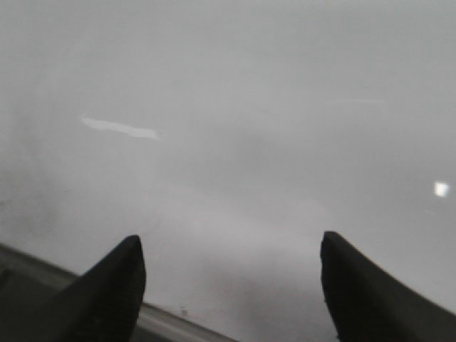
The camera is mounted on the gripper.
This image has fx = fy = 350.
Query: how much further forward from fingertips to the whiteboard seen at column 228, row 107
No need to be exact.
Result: 5 inches
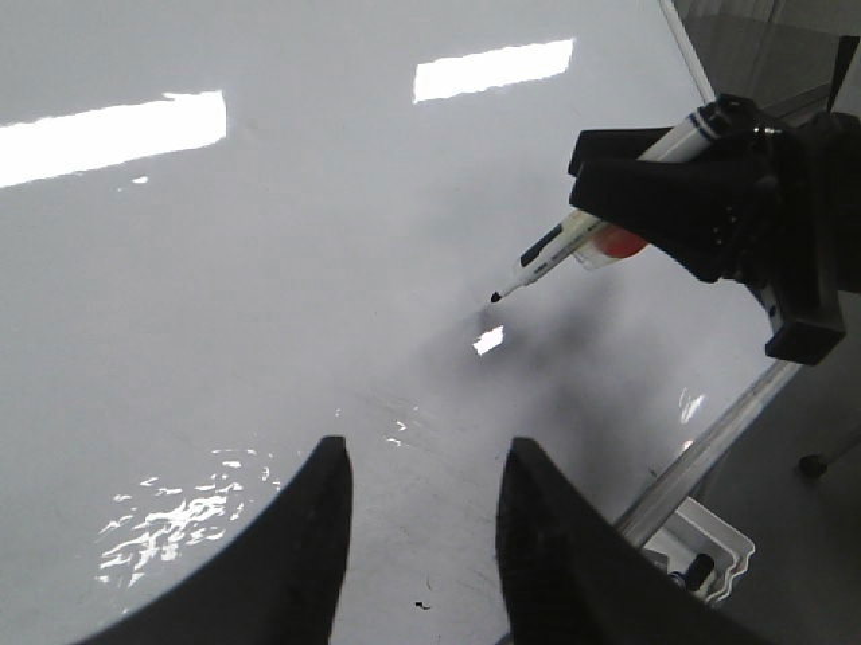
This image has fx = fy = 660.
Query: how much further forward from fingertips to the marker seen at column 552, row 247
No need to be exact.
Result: 8 inches
